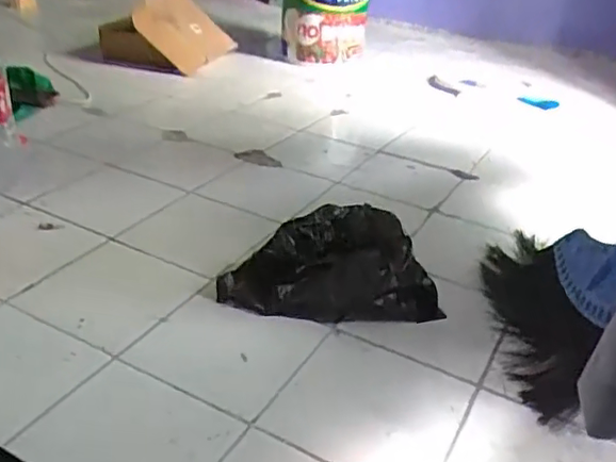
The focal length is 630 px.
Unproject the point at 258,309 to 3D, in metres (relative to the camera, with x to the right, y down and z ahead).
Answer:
(-0.071, 0.111, 0.893)

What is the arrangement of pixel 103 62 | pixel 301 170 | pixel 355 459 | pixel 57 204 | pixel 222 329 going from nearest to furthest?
pixel 355 459, pixel 222 329, pixel 57 204, pixel 301 170, pixel 103 62

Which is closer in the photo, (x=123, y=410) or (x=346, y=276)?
(x=123, y=410)

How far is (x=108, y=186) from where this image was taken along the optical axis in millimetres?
1237

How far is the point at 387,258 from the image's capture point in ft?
3.01

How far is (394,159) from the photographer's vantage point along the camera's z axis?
140.6cm

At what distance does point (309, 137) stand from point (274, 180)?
197mm

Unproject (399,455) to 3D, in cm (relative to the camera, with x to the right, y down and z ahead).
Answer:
(10.0, 24.6, 68.8)

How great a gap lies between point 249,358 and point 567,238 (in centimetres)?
48.9

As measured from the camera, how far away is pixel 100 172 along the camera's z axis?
124.9 centimetres

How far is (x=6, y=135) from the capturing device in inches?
40.50

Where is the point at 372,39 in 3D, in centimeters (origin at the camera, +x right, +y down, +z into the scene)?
(22.6, -67.1, 220.0)

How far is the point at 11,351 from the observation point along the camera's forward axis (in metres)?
0.81

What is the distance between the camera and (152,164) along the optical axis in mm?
1199

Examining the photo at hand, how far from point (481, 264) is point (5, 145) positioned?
809 millimetres

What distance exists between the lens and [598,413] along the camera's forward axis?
0.50 m

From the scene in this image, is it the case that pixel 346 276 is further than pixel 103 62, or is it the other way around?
pixel 103 62

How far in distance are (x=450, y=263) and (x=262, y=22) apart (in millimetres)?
1558

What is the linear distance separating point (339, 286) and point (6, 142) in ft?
1.98

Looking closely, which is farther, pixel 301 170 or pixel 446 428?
pixel 301 170

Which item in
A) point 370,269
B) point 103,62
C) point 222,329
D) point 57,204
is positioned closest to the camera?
point 222,329

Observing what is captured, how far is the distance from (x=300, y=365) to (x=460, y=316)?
0.861ft

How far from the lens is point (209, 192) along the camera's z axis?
3.821 feet
